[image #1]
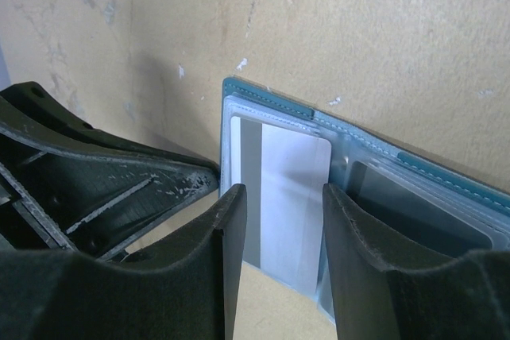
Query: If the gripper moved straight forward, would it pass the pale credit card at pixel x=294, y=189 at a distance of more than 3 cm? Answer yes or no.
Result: no
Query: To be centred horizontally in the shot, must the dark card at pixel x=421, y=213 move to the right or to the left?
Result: left
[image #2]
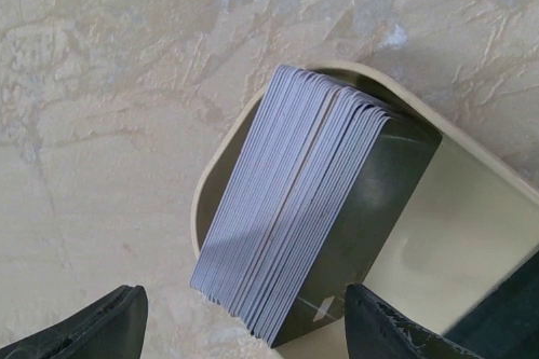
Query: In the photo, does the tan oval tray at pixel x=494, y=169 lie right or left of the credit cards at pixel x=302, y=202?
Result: right
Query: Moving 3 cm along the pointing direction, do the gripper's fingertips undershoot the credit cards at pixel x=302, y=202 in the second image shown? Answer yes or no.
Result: no
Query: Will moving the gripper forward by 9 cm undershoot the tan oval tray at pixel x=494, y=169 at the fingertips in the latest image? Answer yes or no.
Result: no
